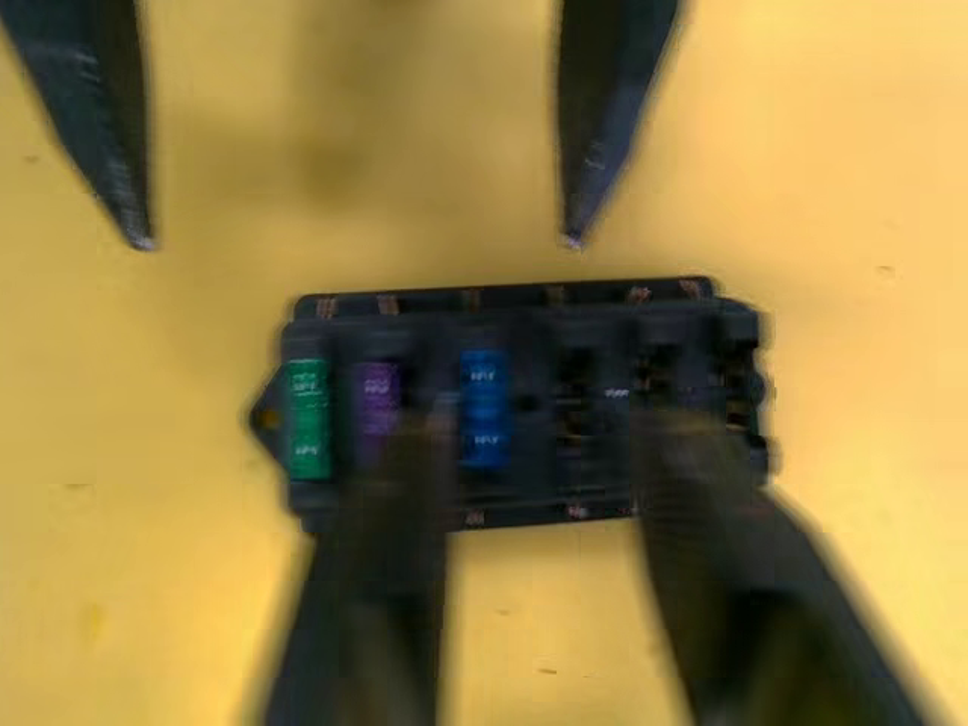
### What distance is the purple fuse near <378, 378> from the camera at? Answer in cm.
Depth: 10.9cm.

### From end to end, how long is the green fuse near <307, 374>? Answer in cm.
Somewhere around 2.2cm.

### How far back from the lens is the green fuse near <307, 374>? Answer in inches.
It's roughly 4.2in from the lens.

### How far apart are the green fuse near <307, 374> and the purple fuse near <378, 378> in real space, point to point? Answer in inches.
Straight line: 0.5in.

